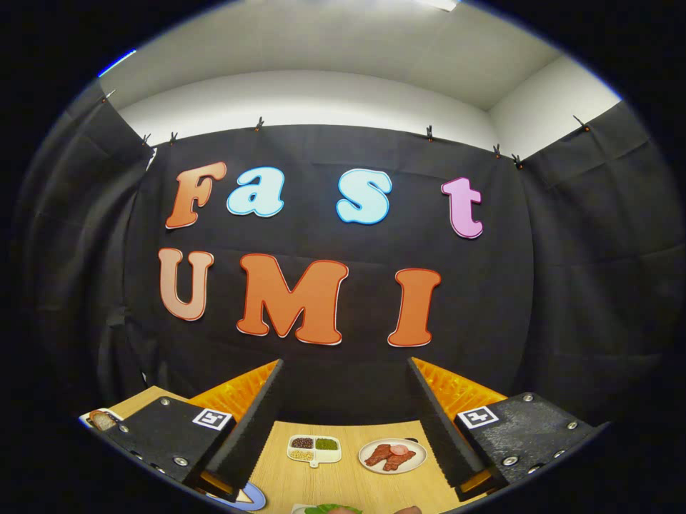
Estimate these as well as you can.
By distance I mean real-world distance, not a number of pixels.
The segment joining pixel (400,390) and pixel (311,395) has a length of 31.4cm.
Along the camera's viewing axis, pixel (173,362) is 75.7cm out.
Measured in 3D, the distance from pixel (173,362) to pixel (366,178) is 123.0cm.
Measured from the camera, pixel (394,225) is 77.7cm away.
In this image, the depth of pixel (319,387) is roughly 68.2cm.
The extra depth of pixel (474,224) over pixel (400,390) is 11.2cm.
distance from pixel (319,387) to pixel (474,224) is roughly 88.6cm
